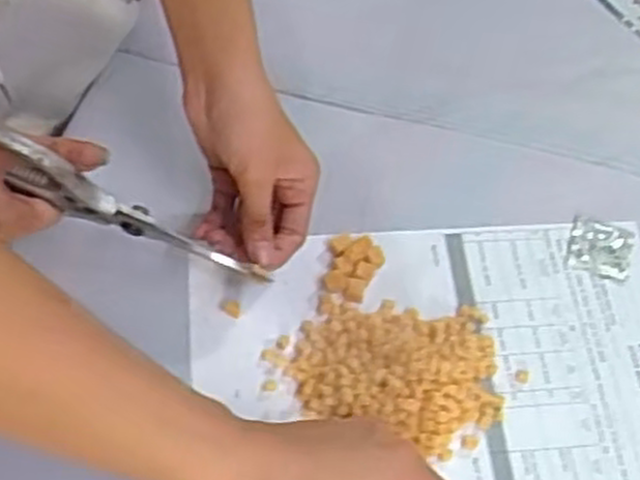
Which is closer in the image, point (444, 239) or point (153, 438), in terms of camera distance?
point (153, 438)

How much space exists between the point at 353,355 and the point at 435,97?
221 mm

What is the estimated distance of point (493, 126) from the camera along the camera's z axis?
58.5 centimetres

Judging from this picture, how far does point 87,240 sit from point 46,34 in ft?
0.42

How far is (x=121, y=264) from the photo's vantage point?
1.672ft

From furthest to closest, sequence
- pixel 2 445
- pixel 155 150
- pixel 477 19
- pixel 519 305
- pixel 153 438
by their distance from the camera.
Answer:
pixel 477 19, pixel 155 150, pixel 519 305, pixel 2 445, pixel 153 438

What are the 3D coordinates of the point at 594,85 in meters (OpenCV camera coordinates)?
(0.208, -0.117, 0.624)

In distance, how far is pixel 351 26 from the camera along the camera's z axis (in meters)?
0.63

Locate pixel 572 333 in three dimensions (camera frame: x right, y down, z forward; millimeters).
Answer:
(156, 58, 504)

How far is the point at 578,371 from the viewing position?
1.608 feet

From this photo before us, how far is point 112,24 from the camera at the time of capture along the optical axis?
1.818 ft

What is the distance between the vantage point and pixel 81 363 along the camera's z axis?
0.29 metres

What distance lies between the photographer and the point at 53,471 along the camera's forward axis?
443 millimetres

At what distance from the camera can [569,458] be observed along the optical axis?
461 millimetres

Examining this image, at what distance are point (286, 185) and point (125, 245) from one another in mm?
112

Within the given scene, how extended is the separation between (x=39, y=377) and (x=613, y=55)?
20.48 inches

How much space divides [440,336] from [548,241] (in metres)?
0.11

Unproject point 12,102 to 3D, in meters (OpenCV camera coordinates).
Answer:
(-0.181, -0.081, 0.483)

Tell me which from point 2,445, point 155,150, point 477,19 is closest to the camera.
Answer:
point 2,445

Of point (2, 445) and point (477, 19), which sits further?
point (477, 19)

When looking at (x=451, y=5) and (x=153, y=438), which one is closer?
(x=153, y=438)

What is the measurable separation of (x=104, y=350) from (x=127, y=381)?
0.01 m

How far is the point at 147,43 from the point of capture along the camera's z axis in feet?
1.94
